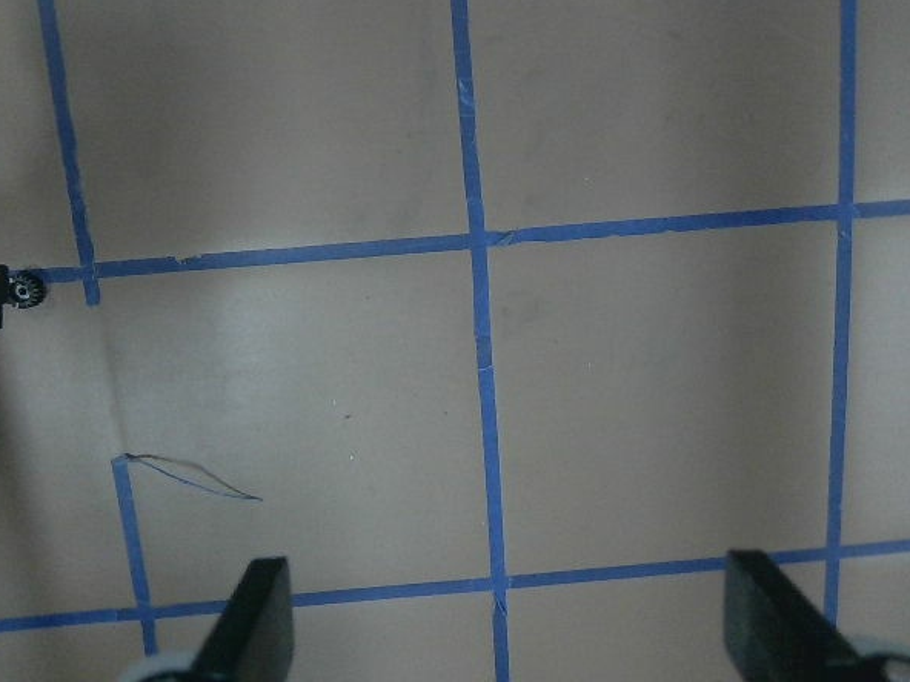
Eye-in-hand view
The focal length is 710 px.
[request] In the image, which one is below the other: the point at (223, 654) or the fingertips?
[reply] The point at (223, 654) appears below the fingertips in the image.
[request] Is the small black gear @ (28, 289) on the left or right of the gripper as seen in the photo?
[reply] Going by the photo, left.
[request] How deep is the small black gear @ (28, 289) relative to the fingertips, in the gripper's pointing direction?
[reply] About 283 mm.
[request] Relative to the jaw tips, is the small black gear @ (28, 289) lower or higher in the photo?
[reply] The small black gear @ (28, 289) is higher in the photo.
